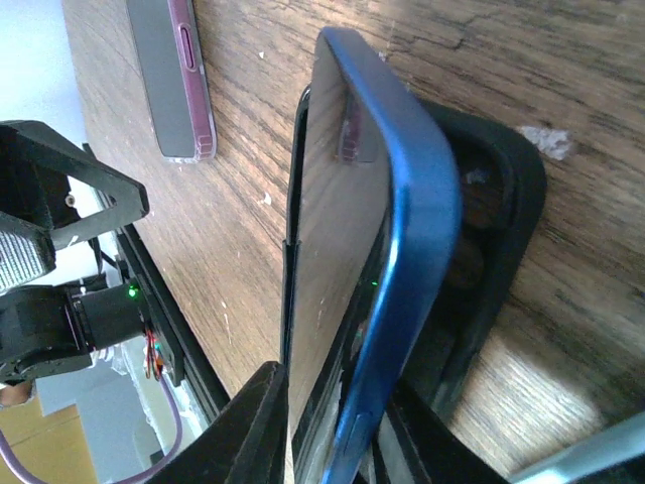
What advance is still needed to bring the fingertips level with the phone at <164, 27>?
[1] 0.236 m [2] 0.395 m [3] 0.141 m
[3] 0.141 m

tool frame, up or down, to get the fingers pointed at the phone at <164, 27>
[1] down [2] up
[2] up

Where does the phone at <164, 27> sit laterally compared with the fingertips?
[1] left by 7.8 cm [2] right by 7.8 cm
[1] left by 7.8 cm

